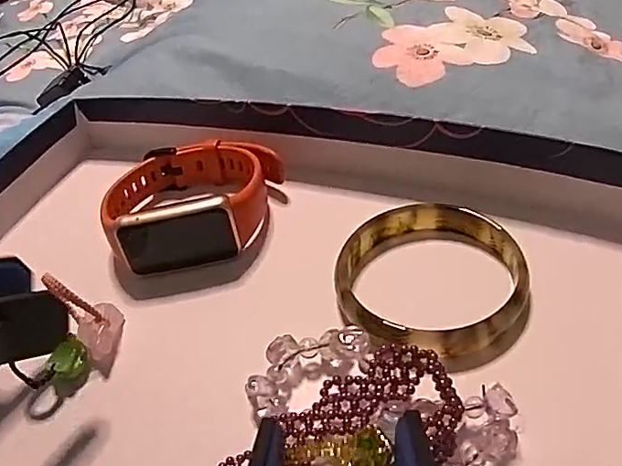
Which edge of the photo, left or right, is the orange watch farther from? right
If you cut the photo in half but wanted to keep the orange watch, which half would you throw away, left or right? right
